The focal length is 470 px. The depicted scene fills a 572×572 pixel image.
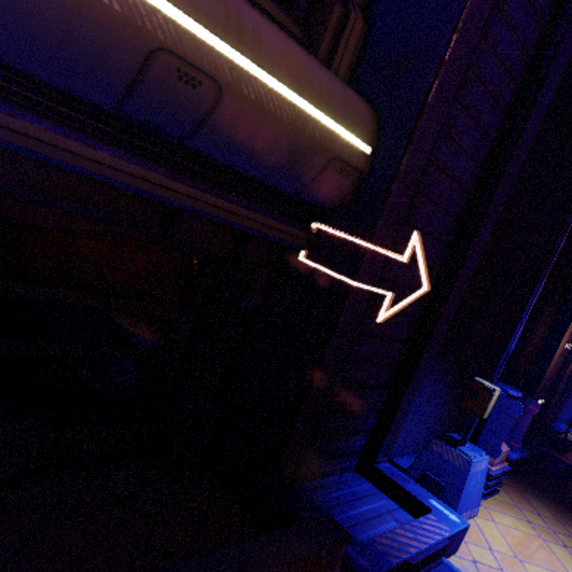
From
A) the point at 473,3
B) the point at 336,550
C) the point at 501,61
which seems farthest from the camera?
the point at 501,61

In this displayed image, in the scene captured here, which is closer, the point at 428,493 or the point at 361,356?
the point at 361,356

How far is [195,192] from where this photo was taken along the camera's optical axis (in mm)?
4198

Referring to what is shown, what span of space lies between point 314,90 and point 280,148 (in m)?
0.58

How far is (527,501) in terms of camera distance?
8444 mm

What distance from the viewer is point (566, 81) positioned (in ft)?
23.7

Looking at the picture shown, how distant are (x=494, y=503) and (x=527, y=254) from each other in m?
4.61

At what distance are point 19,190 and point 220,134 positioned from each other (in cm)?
169

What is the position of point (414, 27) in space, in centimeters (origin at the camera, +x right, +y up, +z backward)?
(133, 259, -489)

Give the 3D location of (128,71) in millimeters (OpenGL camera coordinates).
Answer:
(-1011, 1392, -3306)

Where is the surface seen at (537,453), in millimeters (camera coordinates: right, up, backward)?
(5685, -3779, -9966)

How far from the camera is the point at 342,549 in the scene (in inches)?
158

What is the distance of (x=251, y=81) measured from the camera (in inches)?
150

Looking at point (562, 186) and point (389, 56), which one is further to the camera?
point (562, 186)

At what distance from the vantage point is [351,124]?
4669 mm

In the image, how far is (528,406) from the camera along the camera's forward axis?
26.8 feet

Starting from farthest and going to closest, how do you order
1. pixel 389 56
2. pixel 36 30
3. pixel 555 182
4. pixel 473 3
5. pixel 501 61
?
pixel 555 182 > pixel 501 61 > pixel 389 56 > pixel 473 3 > pixel 36 30

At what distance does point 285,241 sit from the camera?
5.08 m

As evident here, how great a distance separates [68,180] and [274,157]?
178cm

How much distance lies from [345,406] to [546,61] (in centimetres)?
509

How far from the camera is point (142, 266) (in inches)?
202

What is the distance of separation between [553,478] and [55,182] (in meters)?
11.6

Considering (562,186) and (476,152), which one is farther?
(562,186)
